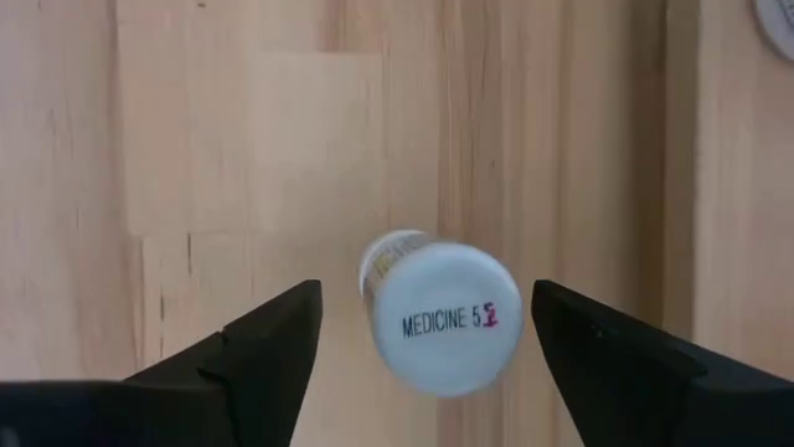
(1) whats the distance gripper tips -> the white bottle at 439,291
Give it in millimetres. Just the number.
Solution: 23
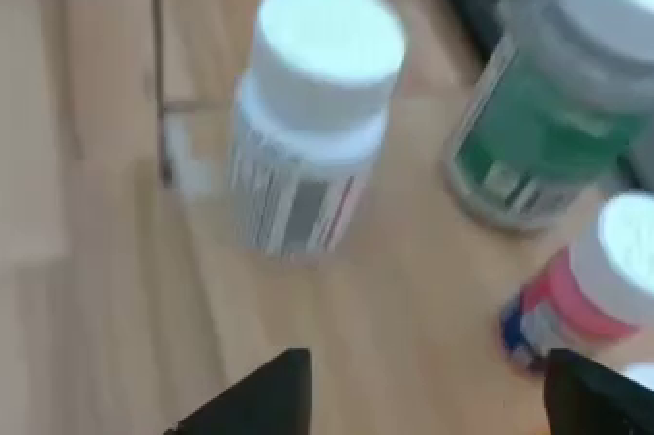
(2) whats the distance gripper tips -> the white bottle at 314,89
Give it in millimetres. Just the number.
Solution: 95
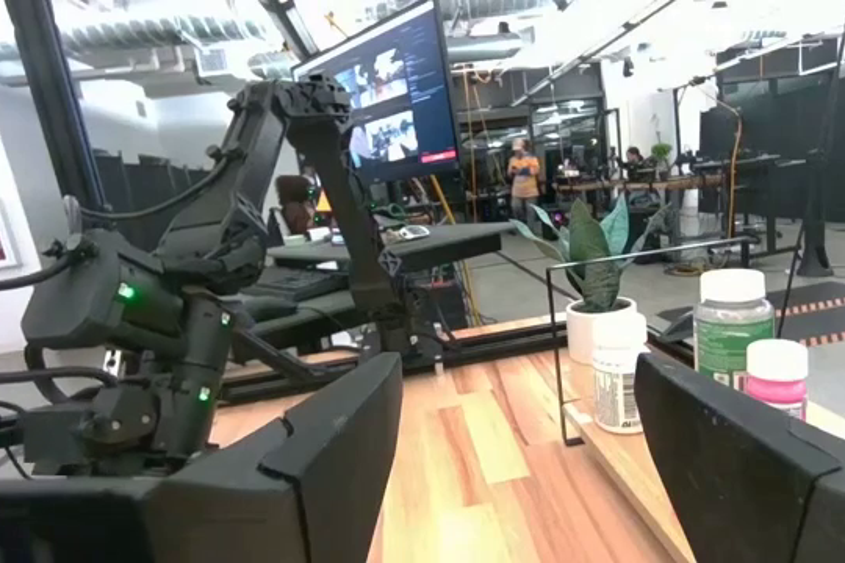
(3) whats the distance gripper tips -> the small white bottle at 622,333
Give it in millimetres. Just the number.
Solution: 314
